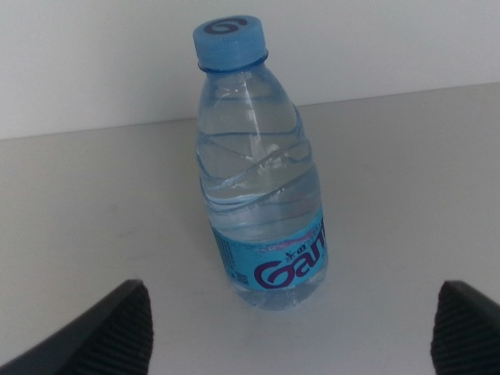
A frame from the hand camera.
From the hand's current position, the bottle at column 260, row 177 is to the left.
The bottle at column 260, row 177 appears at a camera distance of 0.241 m.
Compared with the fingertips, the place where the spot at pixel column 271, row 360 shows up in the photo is lower.
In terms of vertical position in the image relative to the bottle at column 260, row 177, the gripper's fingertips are further down.
